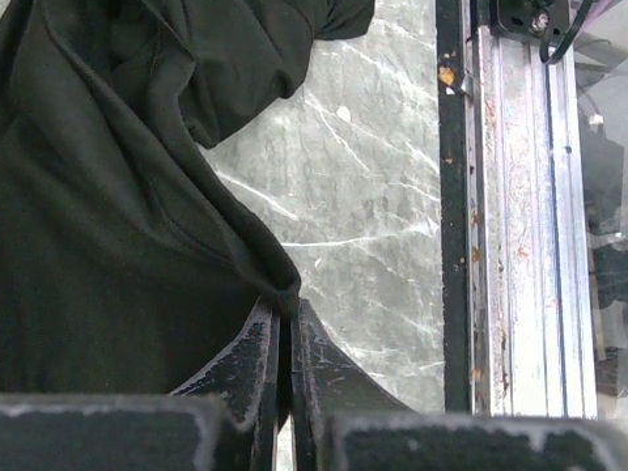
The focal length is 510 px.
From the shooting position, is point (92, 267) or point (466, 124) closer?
point (92, 267)

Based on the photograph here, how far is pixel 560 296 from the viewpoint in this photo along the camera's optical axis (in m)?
0.38

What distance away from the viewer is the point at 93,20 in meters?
0.26

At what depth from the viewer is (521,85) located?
1.322 feet

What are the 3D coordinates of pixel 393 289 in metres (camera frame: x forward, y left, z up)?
(0.335, -0.051, -0.035)

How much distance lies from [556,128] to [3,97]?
1.238ft

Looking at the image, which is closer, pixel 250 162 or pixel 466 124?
pixel 250 162

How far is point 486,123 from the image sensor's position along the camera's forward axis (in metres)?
0.39

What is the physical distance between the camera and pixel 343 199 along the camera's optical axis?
336 millimetres

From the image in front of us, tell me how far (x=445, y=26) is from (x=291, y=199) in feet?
0.67

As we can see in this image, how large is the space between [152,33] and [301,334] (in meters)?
0.22

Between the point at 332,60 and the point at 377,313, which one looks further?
the point at 332,60

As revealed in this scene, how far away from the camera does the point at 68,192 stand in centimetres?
23.9

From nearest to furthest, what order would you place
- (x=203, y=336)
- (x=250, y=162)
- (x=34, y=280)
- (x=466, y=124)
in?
(x=34, y=280) < (x=203, y=336) < (x=250, y=162) < (x=466, y=124)

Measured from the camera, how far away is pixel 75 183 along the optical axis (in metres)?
0.24

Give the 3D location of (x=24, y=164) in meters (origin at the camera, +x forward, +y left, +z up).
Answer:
(0.243, 0.141, 0.035)

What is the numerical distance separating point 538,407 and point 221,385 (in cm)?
33.6

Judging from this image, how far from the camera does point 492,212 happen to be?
37.4 centimetres

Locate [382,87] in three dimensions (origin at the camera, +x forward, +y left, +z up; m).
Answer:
(0.361, -0.048, 0.103)

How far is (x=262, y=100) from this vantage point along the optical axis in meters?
0.28

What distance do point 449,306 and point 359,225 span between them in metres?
0.09

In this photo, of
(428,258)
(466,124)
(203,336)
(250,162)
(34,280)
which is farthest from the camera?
(466,124)

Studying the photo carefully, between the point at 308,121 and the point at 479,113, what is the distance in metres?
0.14
